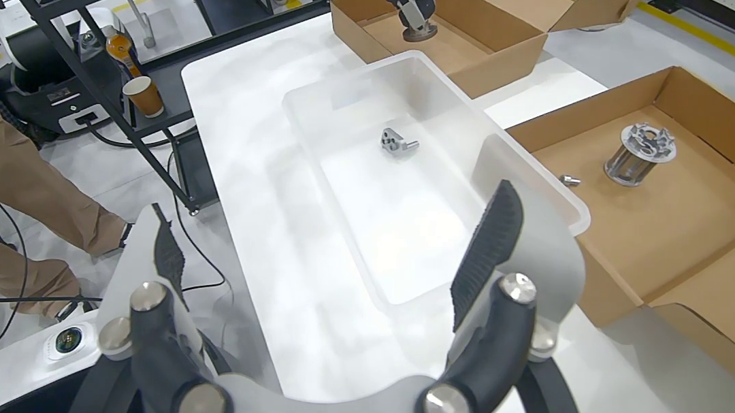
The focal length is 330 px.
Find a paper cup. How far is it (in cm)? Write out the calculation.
Location: (144, 96)
Endpoints: (132, 79), (158, 116)
Size in pixels = sqrt((158 - 132)^2 + (116 - 79)^2) = 45 px
Real size: about 11.9 cm
Distance = focal length * real size / size in pixels = 330 * 11.9 / 45 = 87.3 cm
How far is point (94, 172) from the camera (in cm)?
140.7
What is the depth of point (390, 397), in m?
0.058
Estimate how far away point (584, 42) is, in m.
1.583
